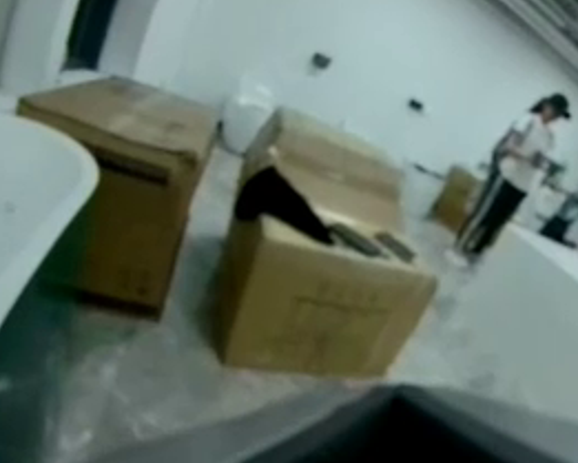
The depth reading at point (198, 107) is 134 cm.
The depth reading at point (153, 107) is 110 cm.
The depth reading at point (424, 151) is 336 cm.
